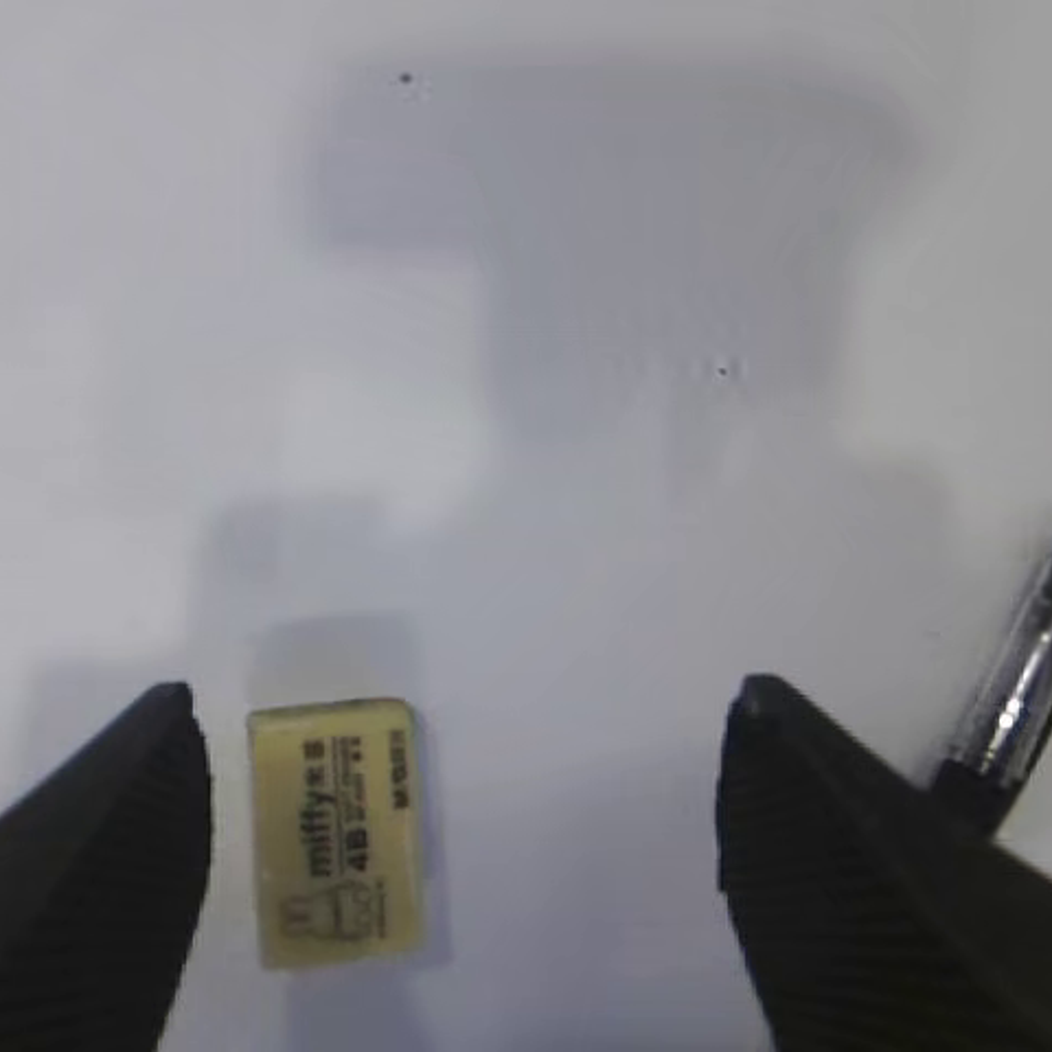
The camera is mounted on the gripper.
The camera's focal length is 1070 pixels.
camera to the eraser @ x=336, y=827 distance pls 14.3 cm
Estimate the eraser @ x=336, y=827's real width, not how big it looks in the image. 2.2 cm
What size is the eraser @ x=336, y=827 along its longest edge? 3.4 cm
